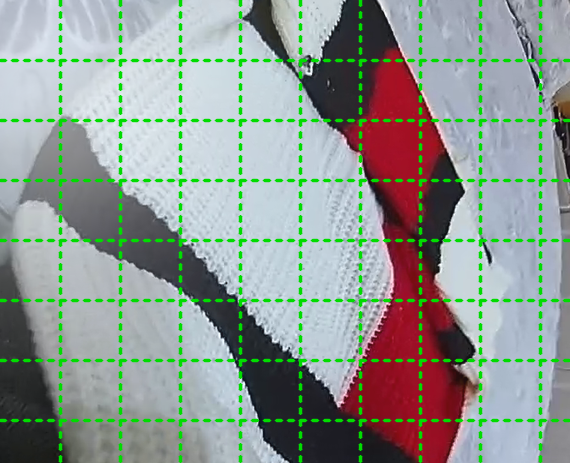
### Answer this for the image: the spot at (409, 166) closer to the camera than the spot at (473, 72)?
Yes.

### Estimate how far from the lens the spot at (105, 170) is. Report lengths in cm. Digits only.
18.1

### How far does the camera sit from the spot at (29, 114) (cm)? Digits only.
17.6

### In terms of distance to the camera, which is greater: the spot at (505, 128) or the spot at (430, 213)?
spot at (505, 128)

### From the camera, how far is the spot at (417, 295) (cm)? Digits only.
37.6

